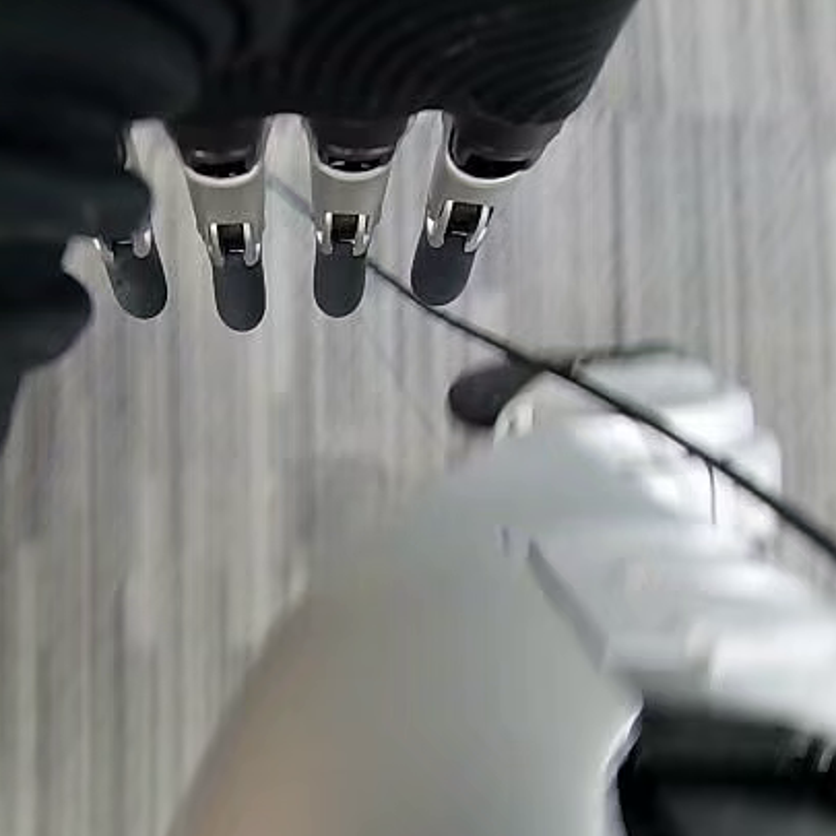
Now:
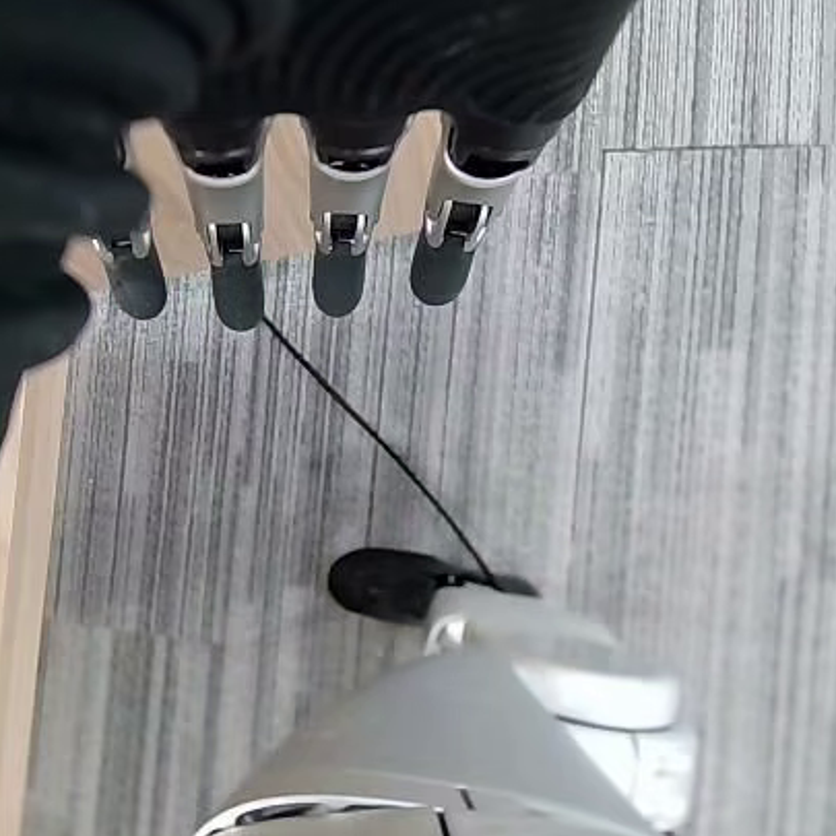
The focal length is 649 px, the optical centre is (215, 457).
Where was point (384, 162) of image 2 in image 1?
on the gripper
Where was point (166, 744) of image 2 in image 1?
out of view
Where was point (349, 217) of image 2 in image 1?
on the gripper
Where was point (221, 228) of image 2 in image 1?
on the gripper
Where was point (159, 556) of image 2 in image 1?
out of view
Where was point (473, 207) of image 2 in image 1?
on the gripper
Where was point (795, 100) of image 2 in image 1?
hidden
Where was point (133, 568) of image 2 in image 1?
out of view
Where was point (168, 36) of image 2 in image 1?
on the gripper
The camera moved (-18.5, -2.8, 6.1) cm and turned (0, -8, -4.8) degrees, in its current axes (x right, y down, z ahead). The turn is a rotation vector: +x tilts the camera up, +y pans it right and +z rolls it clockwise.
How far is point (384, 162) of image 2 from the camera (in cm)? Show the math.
In image 1: it moves with the camera, so can't triangulate
Depth ≈ 12.9 cm
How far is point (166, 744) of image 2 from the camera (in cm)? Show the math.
In image 1: out of view, so can't triangulate
Depth ≈ 65.3 cm
